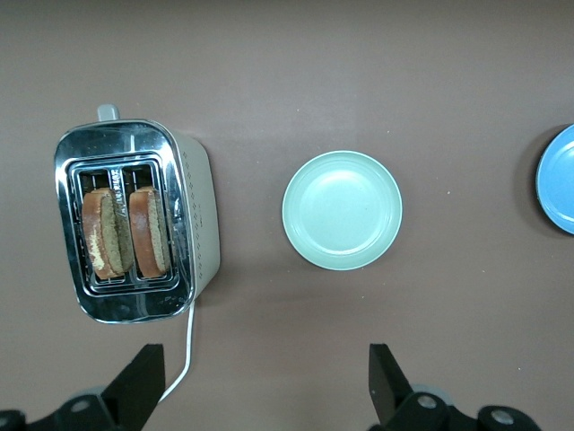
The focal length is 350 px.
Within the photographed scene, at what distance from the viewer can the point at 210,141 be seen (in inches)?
23.00

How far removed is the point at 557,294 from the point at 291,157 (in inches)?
21.01

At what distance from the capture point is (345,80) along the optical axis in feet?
1.883

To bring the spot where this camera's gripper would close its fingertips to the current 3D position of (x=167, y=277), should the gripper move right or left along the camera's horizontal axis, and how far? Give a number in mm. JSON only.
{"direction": "left", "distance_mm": 140}

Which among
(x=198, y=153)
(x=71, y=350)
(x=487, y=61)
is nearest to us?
(x=198, y=153)

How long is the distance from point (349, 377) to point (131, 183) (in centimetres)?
49.6

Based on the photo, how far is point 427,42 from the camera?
22.36 inches

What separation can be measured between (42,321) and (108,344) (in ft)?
0.407

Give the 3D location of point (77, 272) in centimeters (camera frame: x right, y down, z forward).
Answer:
(-25.8, 6.4, 41.8)

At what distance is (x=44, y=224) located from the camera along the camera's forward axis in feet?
1.960

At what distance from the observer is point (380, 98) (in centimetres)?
57.7

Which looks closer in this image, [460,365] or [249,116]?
[249,116]

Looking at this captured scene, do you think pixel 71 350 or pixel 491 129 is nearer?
pixel 491 129

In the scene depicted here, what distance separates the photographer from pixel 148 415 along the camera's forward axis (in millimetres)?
132

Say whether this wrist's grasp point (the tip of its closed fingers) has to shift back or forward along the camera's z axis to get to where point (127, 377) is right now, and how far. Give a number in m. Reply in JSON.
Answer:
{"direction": "back", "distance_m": 0.044}

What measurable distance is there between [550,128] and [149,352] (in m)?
0.700

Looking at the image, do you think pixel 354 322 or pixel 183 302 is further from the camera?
pixel 354 322

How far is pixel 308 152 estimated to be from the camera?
58.7 cm

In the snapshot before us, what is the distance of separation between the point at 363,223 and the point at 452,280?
0.193 metres

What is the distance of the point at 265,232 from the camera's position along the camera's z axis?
1.974ft

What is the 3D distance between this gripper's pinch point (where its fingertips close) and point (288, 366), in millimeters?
508

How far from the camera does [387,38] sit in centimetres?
56.7

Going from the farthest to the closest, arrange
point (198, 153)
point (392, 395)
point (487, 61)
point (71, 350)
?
point (71, 350) > point (487, 61) > point (198, 153) > point (392, 395)

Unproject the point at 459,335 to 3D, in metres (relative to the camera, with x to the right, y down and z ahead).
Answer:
(0.307, 0.210, 0.624)

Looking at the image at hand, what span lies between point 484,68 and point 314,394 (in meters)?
0.640

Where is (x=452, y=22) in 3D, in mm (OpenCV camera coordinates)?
(267, -322, 565)

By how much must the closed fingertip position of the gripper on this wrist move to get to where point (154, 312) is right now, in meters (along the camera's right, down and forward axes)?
(-0.158, 0.054, 0.265)
